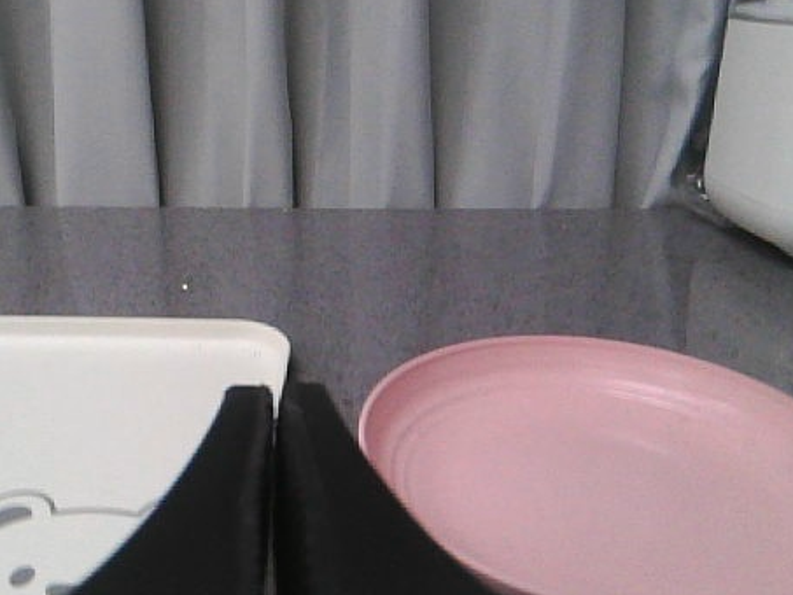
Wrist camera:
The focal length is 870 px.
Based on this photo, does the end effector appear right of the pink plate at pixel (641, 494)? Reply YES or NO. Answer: NO
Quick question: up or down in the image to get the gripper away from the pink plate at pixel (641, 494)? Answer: up
